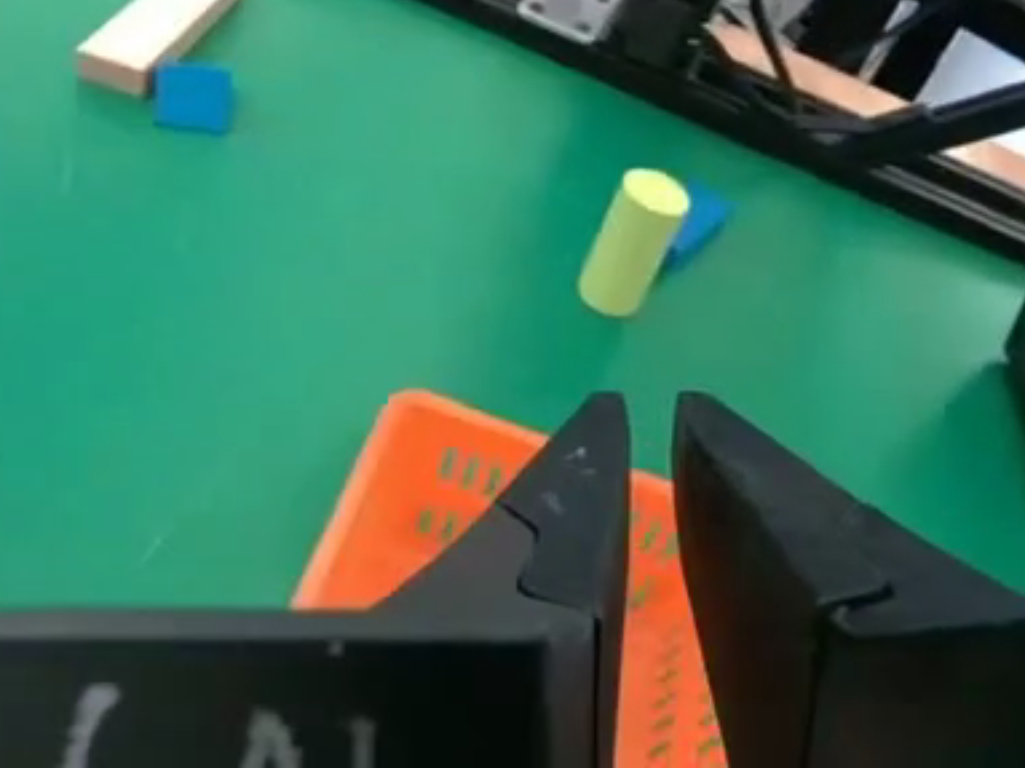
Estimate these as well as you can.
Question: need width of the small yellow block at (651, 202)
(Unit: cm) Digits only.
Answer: 2.8

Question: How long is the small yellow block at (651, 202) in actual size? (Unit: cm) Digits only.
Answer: 6.6

